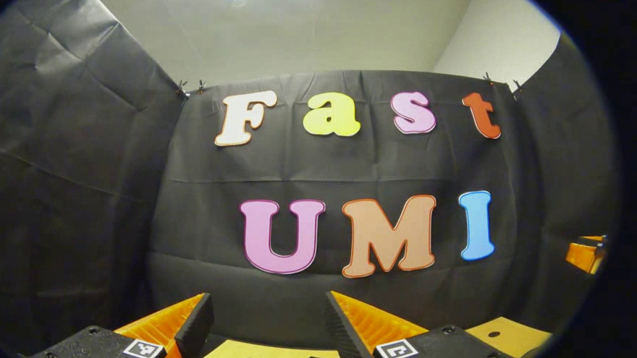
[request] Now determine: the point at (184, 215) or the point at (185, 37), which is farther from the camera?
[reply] The point at (185, 37).
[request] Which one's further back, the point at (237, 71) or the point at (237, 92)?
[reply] The point at (237, 71).
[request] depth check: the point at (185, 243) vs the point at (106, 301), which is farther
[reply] The point at (185, 243).
